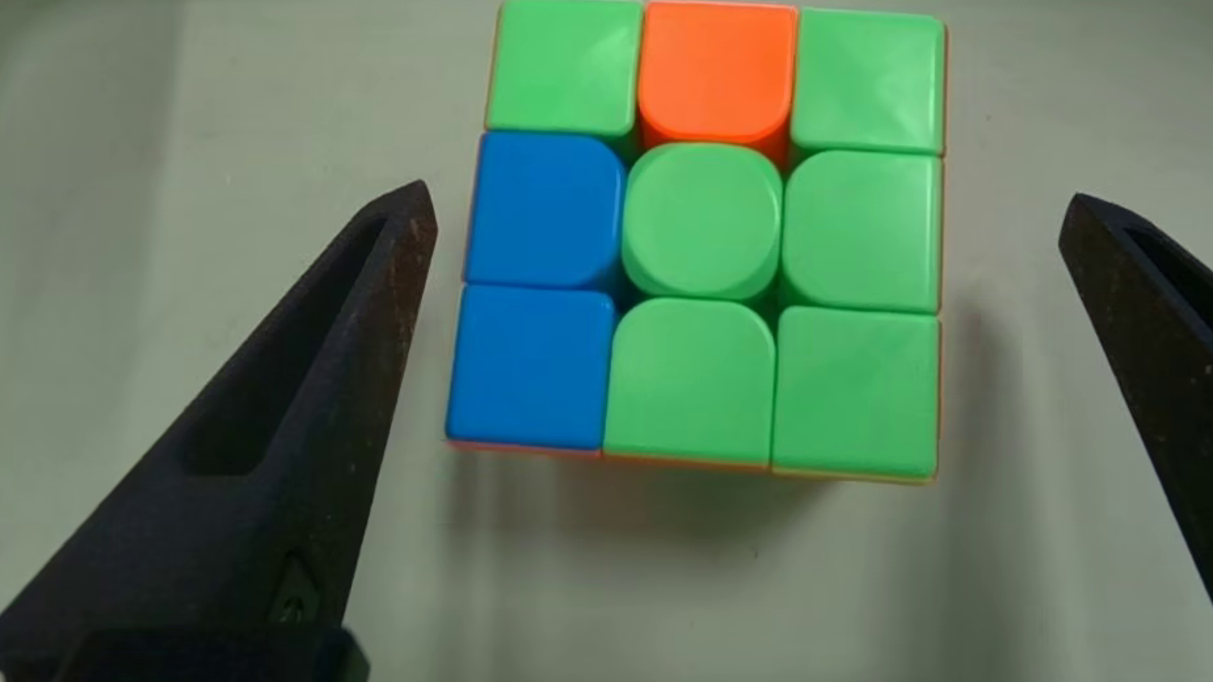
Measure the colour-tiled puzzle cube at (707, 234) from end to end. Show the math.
Actual size ≈ 5.4 cm
Edges: (473, 217), (941, 251)
Apparent size = sqrt((941 - 473)^2 + (251 - 217)^2) = 469 px
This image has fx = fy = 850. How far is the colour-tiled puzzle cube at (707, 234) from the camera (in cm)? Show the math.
Distance from the camera = focal length * actual size / apparent size = 850 * 5.4 / 469 = 9.8 cm
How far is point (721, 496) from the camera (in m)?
0.144
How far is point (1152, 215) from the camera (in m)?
0.151
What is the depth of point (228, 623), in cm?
6.3
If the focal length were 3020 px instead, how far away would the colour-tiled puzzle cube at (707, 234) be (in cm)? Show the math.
Distance from the camera = focal length * actual size / apparent size = 3020 * 5.4 / 469 = 34.8 cm
